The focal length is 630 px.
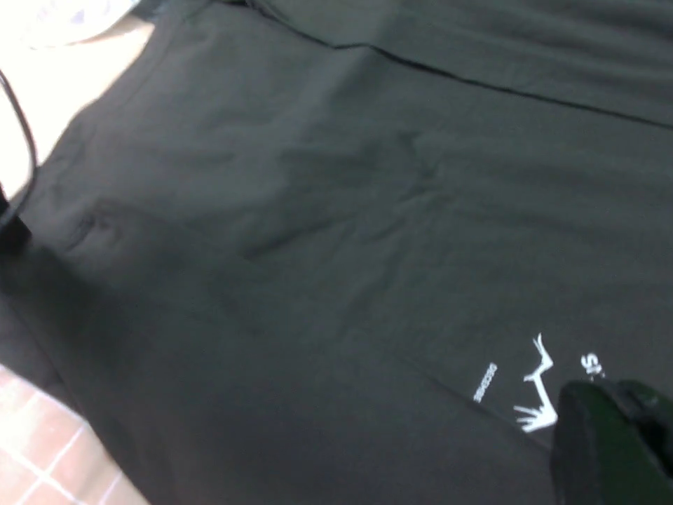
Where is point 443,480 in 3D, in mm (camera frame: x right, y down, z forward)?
(60, 128, 353)

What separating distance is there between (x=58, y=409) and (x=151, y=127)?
24.5cm

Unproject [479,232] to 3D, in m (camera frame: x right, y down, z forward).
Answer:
(0.097, -0.014, 0.429)

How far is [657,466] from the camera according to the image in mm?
89

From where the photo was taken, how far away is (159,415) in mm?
414

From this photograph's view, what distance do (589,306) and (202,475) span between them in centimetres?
25.8

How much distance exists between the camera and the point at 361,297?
424mm

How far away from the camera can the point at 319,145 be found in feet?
1.621

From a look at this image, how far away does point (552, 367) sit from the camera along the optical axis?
0.372 m

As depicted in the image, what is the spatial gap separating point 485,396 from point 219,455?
6.51 inches

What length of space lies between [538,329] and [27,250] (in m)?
0.390

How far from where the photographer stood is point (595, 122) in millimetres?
454

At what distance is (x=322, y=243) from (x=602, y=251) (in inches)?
7.37

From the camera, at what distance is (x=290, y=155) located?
1.627ft

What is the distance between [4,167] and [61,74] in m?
0.111

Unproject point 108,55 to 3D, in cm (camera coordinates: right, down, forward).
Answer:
(-21.7, -18.8, 61.9)

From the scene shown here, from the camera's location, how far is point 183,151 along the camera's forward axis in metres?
0.526

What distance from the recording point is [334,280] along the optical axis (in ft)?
1.428
